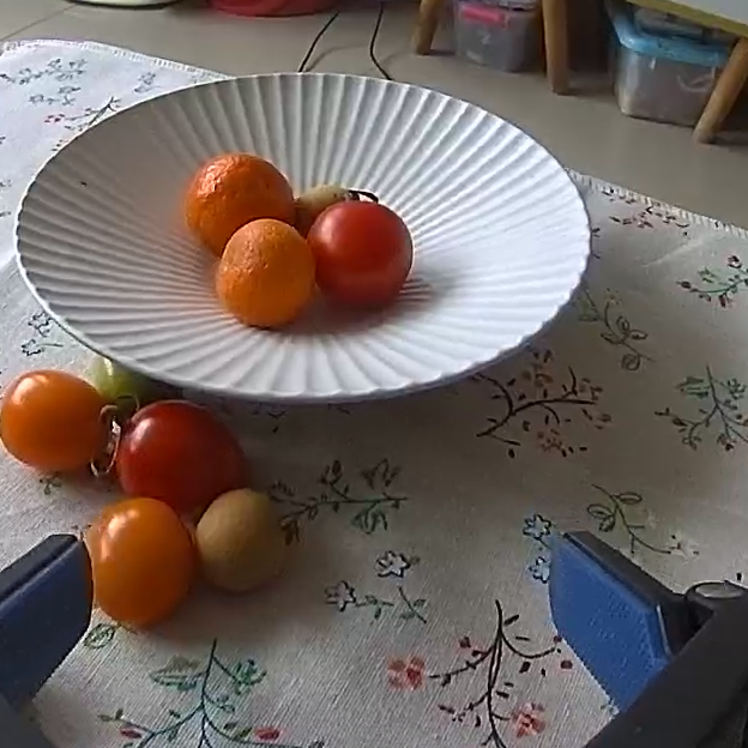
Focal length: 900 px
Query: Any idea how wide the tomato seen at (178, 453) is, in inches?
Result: 1.5in.
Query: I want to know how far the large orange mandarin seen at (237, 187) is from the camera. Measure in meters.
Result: 0.323m.
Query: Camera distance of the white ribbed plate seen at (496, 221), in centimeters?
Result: 33.6cm.
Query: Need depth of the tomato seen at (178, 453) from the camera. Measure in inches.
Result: 9.7in.
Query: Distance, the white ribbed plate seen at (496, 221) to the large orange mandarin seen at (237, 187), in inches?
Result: 3.9in.
